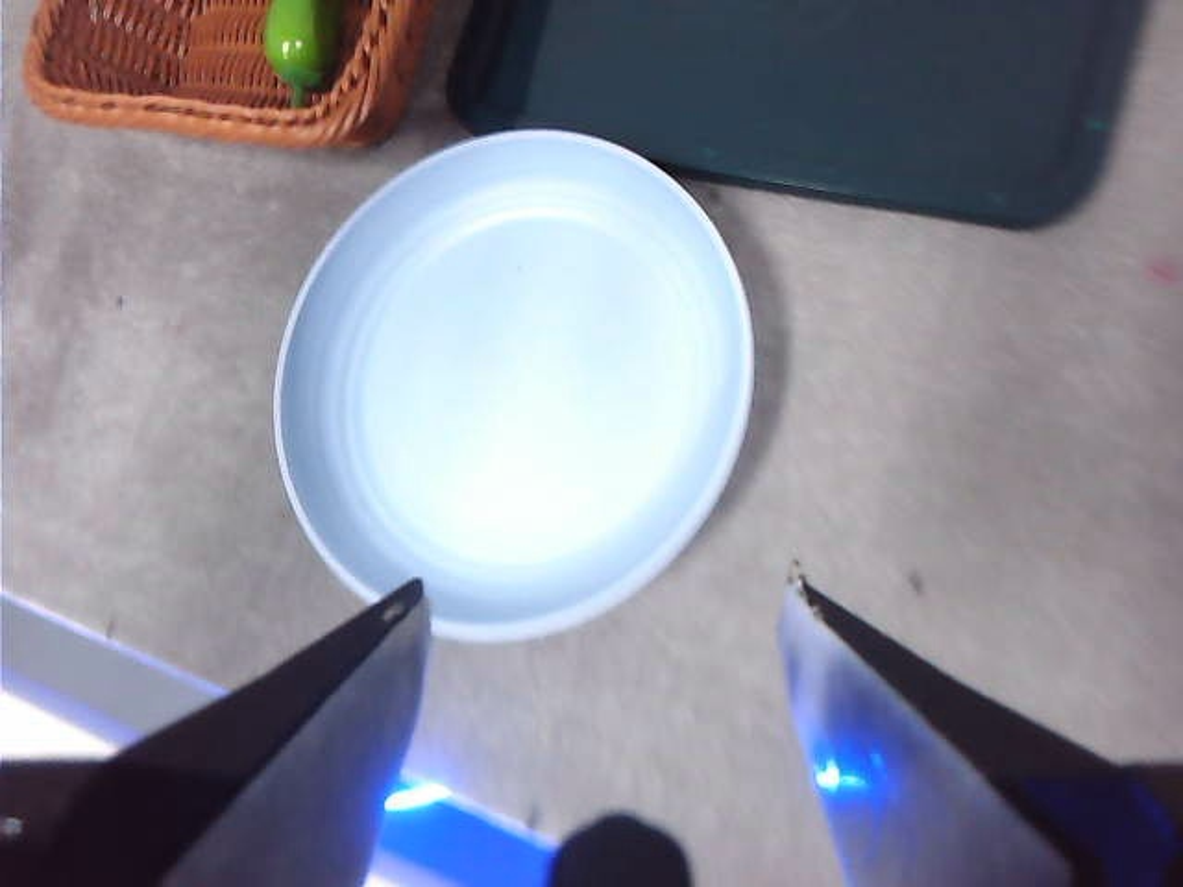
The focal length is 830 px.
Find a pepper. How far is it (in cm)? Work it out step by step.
Position in the image: (302, 28)
Edges: (265, 53), (335, 53)
Span in pixels = 335 - 265 = 70 px
Real span ≈ 3.0 cm
Depth = focal length · real span / span in pixels = 830 · 3.0 / 70 = 35.6 cm
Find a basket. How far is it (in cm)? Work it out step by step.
Position in the image: (178, 65)
Edges: (24, 73), (411, 73)
Span in pixels = 411 - 24 = 387 px
Real span ≈ 18.0 cm
Depth = focal length · real span / span in pixels = 830 · 18.0 / 387 = 38.6 cm
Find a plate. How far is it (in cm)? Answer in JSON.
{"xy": [514, 370], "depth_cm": 34.7}
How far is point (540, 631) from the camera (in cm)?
30.8
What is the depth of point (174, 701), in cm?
36.5
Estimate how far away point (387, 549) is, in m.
0.35
